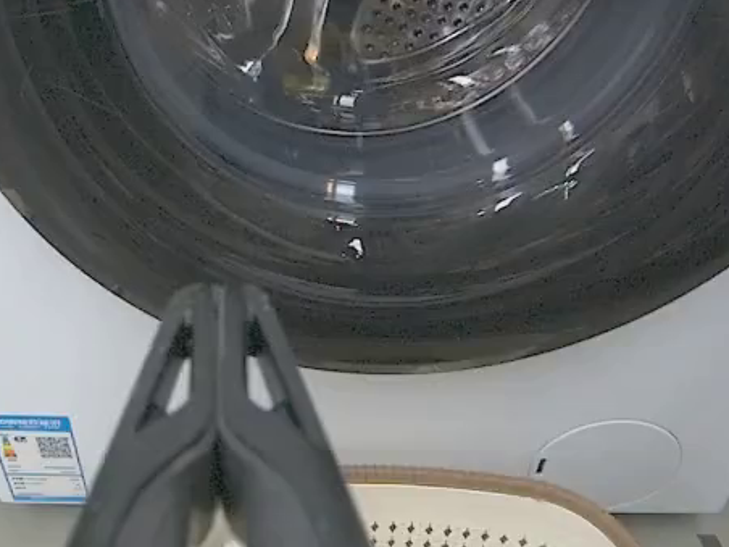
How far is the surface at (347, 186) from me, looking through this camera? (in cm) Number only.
49.9
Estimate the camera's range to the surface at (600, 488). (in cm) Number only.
66.2
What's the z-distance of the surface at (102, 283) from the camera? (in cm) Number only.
45.8
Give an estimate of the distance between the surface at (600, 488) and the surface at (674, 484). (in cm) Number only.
5.8
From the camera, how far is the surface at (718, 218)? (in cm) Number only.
44.7
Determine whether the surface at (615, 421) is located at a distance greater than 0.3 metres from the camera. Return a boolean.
True
